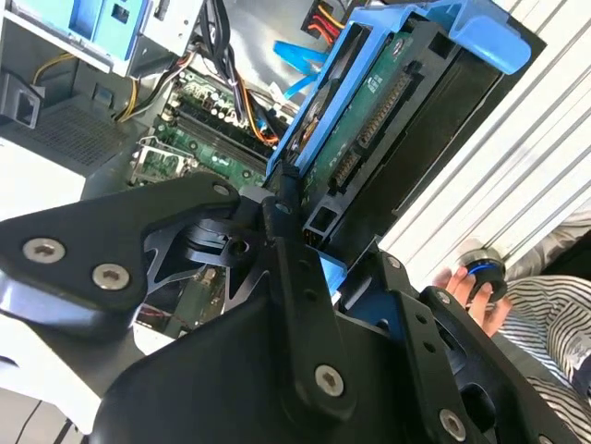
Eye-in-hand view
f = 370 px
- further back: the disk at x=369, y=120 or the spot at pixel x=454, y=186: the spot at pixel x=454, y=186
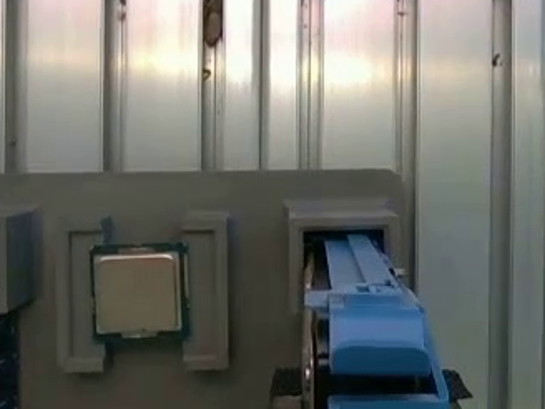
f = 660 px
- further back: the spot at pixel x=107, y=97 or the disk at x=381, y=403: the spot at pixel x=107, y=97
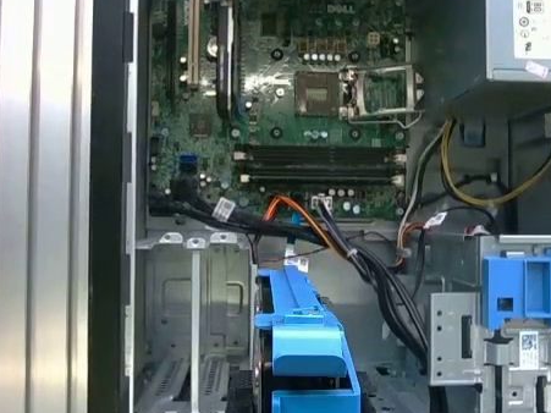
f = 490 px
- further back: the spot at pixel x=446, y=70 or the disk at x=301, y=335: the spot at pixel x=446, y=70
